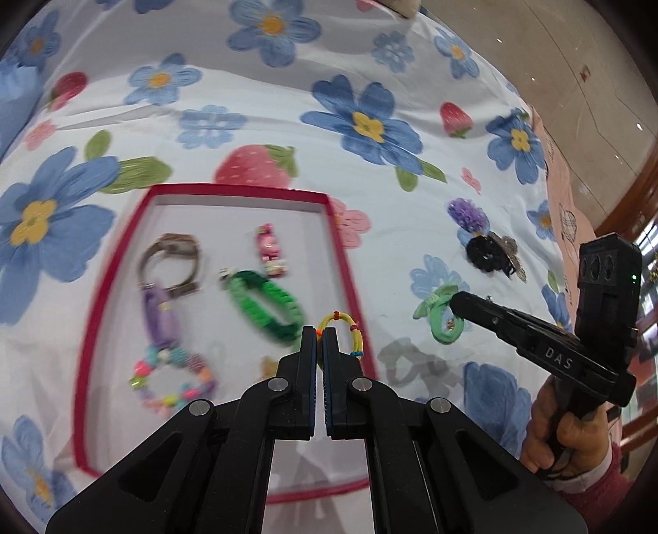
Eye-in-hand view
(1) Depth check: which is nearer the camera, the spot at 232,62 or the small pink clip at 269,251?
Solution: The small pink clip at 269,251.
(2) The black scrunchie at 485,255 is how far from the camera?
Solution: ~366 mm.
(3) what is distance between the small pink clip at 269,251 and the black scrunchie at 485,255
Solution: ~357 mm.
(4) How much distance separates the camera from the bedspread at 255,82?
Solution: ~376 mm.
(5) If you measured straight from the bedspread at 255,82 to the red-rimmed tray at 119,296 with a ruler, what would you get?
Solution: ~436 mm.
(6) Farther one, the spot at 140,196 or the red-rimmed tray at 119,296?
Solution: The spot at 140,196.
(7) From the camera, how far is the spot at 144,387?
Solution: ~138 mm.
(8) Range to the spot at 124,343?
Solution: ~151 mm.
